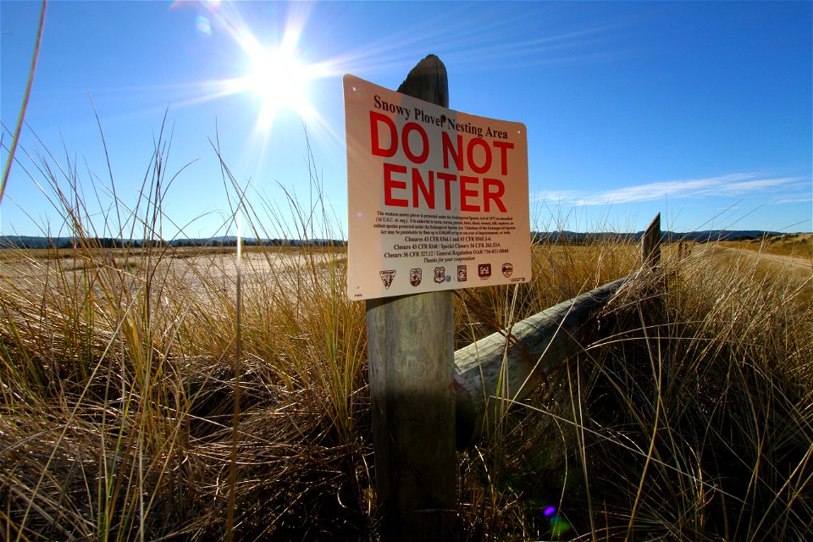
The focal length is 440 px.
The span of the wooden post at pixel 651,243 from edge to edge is 0.14 meters.
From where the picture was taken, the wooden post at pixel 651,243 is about 3.31 meters away.
